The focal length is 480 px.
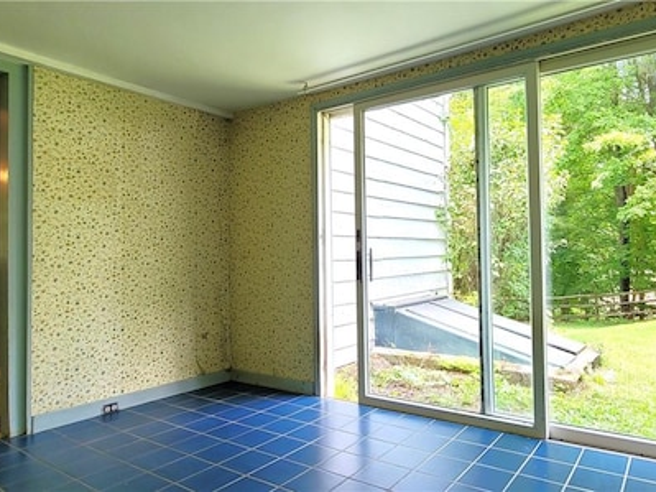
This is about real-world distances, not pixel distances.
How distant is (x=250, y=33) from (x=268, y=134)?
4.30ft

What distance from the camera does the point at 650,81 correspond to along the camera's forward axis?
2.26 m

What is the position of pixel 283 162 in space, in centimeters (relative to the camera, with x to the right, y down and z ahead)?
(-33, -67, 390)

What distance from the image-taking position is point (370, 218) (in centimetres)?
345

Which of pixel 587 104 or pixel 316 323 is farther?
pixel 316 323

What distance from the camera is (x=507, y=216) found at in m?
2.75

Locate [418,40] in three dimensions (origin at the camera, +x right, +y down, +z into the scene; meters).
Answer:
(0.54, -1.20, 2.75)

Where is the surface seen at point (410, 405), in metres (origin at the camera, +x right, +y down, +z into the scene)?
(0.56, 1.07, 3.14)

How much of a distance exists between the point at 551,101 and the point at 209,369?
10.9 feet

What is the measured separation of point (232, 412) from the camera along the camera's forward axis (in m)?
3.40

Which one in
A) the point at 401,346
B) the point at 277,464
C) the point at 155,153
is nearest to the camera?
the point at 277,464

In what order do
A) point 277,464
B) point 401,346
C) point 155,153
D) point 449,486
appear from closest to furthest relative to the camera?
point 449,486 < point 277,464 < point 401,346 < point 155,153

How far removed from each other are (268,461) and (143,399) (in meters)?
1.58

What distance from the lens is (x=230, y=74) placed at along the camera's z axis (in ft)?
11.1

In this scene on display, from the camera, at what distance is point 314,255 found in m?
3.63

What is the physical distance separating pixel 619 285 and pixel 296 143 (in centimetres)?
251

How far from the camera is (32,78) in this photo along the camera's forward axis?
3238mm

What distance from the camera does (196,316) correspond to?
162 inches

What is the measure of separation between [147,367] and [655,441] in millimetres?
3367

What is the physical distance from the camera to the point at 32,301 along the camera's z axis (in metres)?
3.22

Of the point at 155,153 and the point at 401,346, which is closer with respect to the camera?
the point at 401,346

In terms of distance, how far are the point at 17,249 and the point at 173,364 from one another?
135 centimetres

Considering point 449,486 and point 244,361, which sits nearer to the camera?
point 449,486
